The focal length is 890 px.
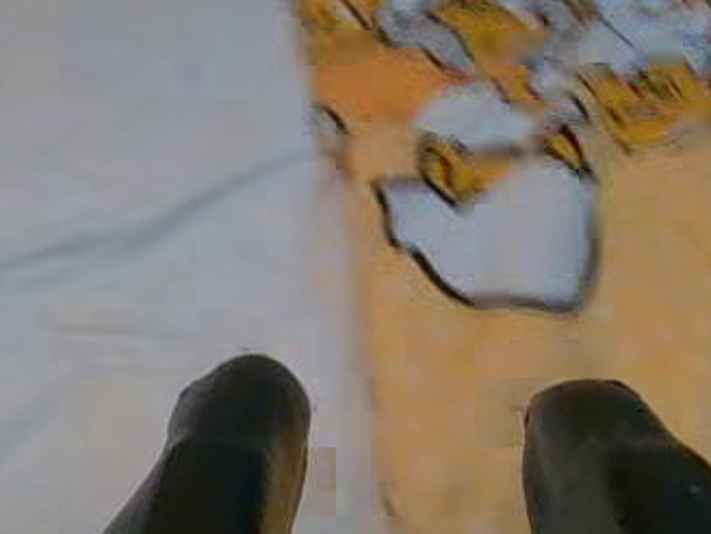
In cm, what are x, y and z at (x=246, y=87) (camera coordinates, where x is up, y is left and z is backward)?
(11.8, 7.2, -59.5)

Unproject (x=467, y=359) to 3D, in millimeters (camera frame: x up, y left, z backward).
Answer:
(-39, -48, -371)

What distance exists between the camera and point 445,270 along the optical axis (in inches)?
16.31

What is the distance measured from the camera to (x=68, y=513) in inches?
11.95

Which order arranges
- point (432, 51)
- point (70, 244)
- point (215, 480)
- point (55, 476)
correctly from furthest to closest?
point (432, 51)
point (70, 244)
point (55, 476)
point (215, 480)

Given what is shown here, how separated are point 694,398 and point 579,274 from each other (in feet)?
0.265

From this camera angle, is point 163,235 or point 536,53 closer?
point 163,235

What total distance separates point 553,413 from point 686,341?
326mm

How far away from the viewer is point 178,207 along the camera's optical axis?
1.518ft

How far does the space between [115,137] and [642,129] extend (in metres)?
0.318

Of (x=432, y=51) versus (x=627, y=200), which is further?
(x=432, y=51)

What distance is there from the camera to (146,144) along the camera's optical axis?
0.519 metres

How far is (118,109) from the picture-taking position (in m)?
0.556

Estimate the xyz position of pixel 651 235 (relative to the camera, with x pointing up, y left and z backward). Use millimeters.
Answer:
(15, -150, -450)

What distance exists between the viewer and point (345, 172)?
0.497 metres

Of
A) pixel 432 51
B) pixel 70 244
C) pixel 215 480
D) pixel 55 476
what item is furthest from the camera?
pixel 432 51

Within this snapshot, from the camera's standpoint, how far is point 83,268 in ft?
1.343

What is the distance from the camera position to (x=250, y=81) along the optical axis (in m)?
0.605

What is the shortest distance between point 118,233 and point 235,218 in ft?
0.196

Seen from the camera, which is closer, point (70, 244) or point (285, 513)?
point (285, 513)

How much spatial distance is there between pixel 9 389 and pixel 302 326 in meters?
0.125

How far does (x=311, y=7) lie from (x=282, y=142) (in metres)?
0.231

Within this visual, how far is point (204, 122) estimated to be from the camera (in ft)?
1.804
